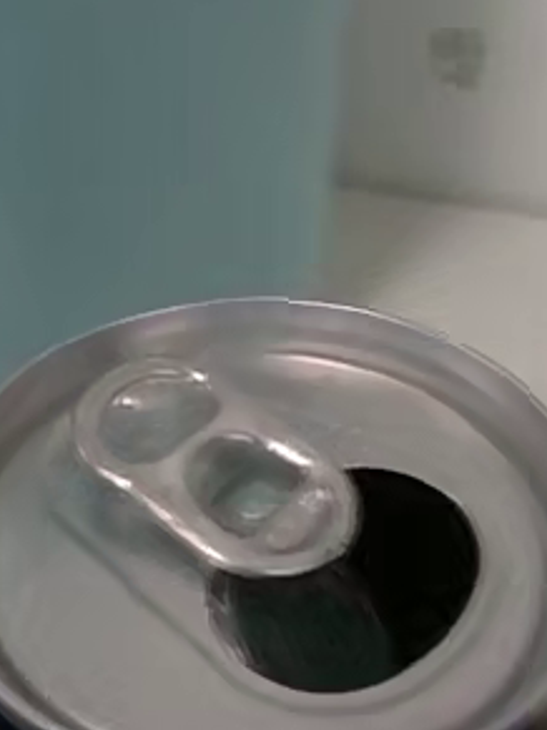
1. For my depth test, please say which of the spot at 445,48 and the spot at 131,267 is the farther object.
The spot at 445,48
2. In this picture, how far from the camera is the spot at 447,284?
Approximately 28.7 cm
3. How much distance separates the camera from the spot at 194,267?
Approximately 20.1 cm
